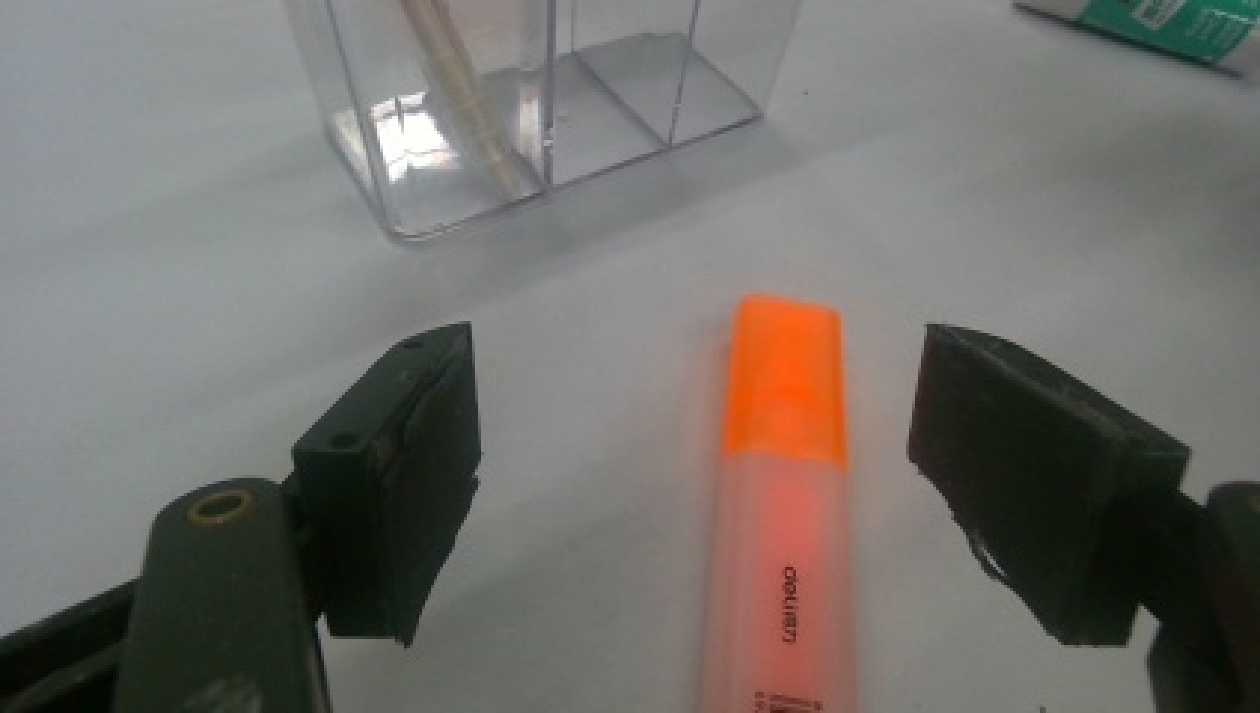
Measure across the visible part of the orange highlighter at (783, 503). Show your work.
Actual span ≈ 2.5 cm
Endpoints: (717, 503), (848, 503)
Span in pixels = 848 − 717 = 131 px
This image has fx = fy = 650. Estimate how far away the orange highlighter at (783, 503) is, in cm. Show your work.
Depth = focal length × actual span ÷ span in pixels = 650 × 2.5 ÷ 131 = 12.4 cm
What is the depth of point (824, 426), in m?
0.13
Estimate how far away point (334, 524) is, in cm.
6.5
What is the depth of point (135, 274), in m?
0.15
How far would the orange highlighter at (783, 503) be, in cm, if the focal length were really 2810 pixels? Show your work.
Depth = focal length × actual span ÷ span in pixels = 2810 × 2.5 ÷ 131 = 53.6 cm
